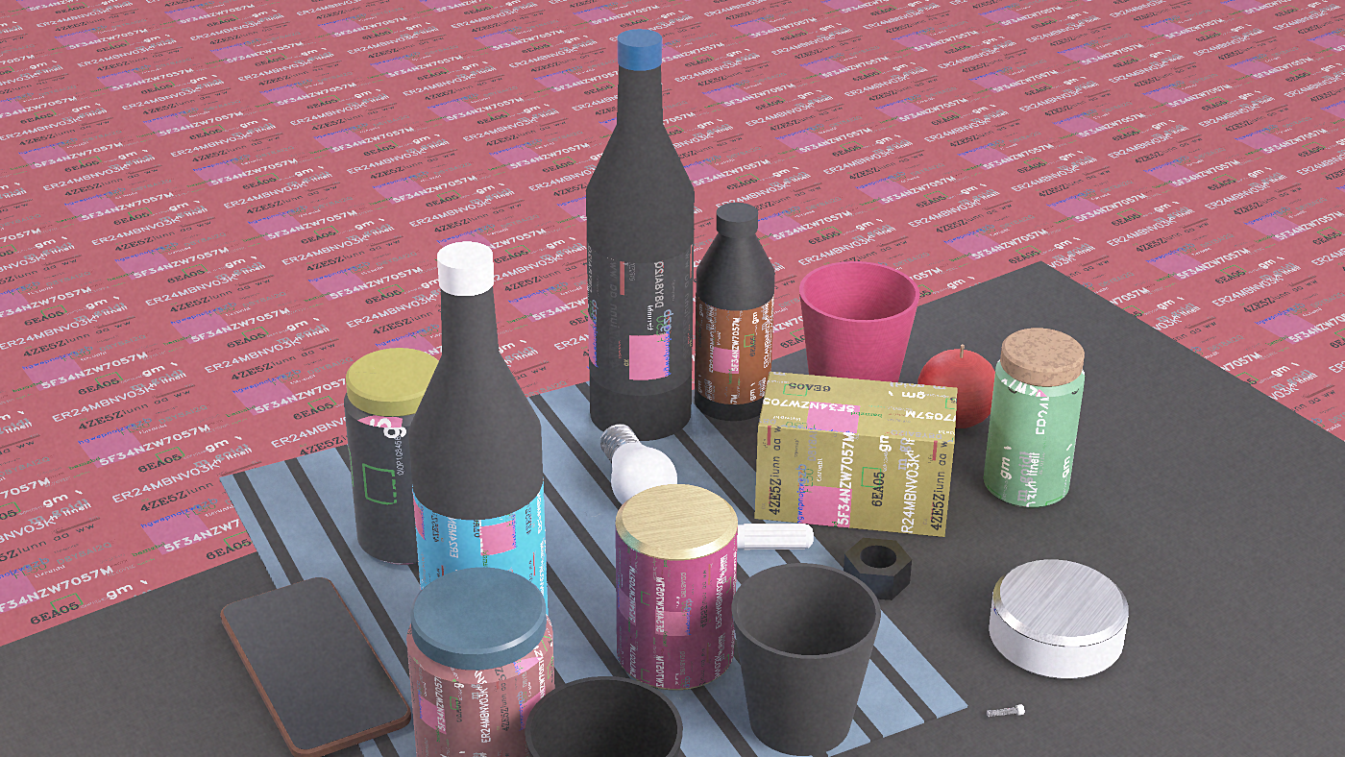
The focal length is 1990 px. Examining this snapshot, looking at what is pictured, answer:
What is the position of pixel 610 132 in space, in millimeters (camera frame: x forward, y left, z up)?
(3954, 123, 490)

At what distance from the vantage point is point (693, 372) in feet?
10.549

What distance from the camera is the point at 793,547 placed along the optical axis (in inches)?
52.95

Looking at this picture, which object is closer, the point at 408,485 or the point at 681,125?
the point at 408,485

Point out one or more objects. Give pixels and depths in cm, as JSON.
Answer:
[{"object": "bottle", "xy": [640, 259], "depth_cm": 137.5}, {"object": "jar", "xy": [384, 448], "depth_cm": 127.5}]

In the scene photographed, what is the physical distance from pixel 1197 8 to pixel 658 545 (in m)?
3.667

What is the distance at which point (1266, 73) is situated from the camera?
13.819ft

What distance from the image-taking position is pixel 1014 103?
13.384 ft

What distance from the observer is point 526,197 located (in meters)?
3.719

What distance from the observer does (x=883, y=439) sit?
52.24 inches

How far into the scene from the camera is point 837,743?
118.8cm

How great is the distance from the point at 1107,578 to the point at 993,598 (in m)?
0.076

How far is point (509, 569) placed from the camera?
115.4cm

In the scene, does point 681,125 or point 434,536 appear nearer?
point 434,536

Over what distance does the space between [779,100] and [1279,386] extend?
1.306 metres

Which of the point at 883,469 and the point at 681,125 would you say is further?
the point at 681,125

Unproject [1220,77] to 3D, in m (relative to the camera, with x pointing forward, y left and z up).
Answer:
(4.194, -1.156, 0.635)
